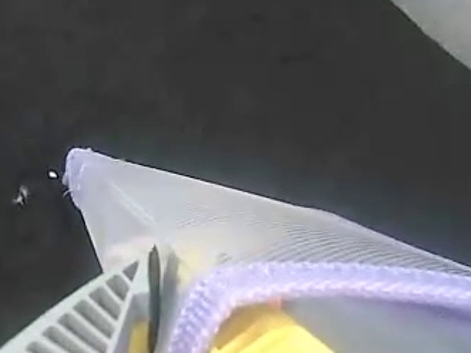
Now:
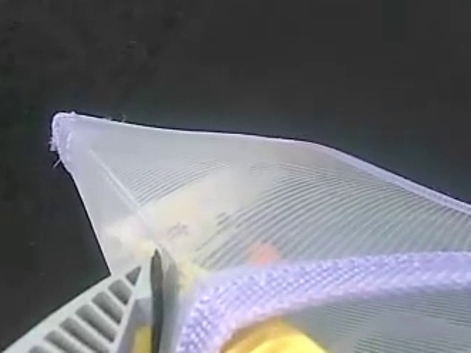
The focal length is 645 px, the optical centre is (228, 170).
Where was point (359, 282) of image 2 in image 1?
moved
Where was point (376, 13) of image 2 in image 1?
out of view
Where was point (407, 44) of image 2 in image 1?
out of view
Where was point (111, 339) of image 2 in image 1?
on the gripper
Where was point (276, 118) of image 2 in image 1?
hidden
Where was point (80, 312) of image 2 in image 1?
on the gripper
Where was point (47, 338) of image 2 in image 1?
on the gripper
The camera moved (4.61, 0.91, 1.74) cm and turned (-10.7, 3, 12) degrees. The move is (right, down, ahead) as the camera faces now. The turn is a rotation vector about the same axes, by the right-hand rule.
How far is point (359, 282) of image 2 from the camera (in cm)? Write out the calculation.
In image 1: it moved, so can't triangulate
Estimated depth ≈ 11.0 cm
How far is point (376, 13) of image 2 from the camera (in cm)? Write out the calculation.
In image 1: out of view, so can't triangulate
Estimated depth ≈ 36.4 cm
